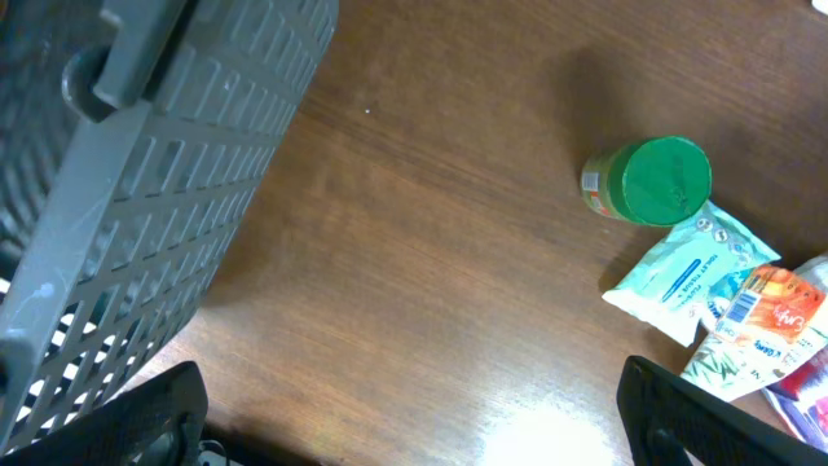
[INFO] forward distance from the fingertips along the gripper's pointing direction to the teal packet at (708,250) (centimeters): 23.5
[INFO] fingers-to-grey slotted basket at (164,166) vertical offset, gripper frame (centimeters; positive means up): 2.1
[INFO] camera depth of the grey slotted basket (centimeters): 17.6
[INFO] the grey slotted basket lateral position vs fingertips (centimeters; positive means right): -10.5
[INFO] the teal packet at (708,250) left or right of hand: right
